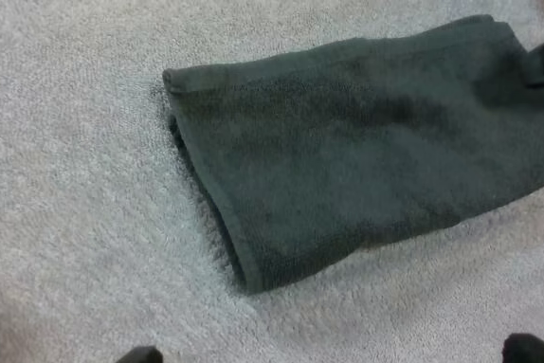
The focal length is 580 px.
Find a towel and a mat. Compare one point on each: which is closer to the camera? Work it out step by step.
Towel: pixel (376, 160), depth ≈ 37.8 cm
Mat: pixel (93, 190), depth ≈ 31.7 cm
Depths: 31.7 < 37.8
Closer: mat
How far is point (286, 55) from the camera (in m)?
0.38
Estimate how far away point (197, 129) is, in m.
0.34
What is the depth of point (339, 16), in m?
0.42
